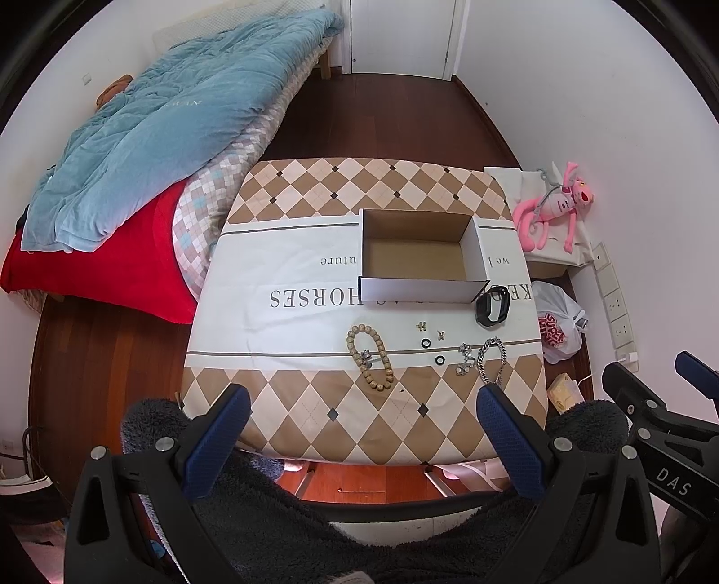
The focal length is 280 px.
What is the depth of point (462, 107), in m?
1.53
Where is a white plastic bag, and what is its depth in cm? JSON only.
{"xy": [562, 321], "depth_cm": 68.5}
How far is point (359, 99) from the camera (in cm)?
150.2
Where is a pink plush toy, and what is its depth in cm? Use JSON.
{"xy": [575, 193], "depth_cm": 67.4}
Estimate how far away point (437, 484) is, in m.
0.63
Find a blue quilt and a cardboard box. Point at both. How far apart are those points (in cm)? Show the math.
Blue quilt: pixel (203, 92), depth ≈ 44.2 cm
Cardboard box: pixel (415, 256), depth ≈ 44.6 cm
Offset across the image ≈ 65.6 cm
Depth offset = 44.6 - 44.2 = 0.4 cm
Total distance = √(offset across the image² + depth offset²) = √(65.6² + 0.4²) = 65.6 cm
